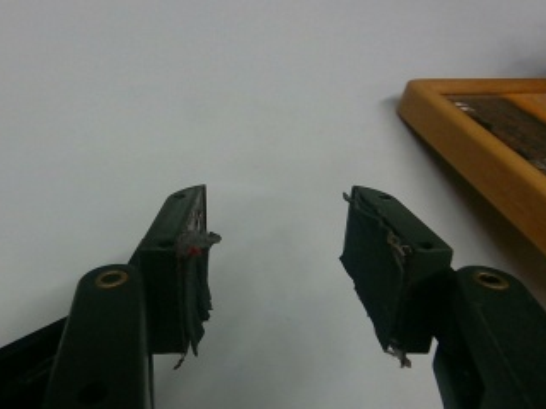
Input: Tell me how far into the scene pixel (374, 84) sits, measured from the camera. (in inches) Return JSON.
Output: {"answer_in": 10.2}
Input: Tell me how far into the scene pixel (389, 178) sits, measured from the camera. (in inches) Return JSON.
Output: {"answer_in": 8.4}
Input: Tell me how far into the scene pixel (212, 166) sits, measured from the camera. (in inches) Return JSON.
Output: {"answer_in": 7.5}
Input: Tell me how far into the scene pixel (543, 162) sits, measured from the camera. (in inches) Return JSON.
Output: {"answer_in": 7.4}
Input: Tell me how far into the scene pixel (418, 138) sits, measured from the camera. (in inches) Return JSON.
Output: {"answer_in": 9.3}
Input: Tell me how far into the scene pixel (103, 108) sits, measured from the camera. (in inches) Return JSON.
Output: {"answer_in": 7.8}
